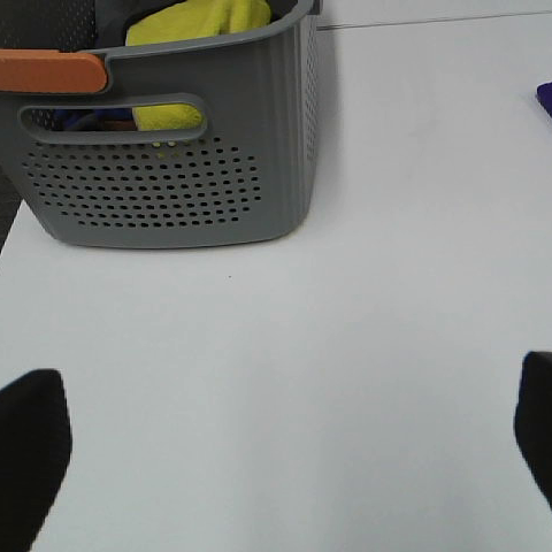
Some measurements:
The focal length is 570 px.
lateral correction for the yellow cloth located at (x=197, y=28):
left: 6 cm
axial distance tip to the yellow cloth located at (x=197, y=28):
37 cm
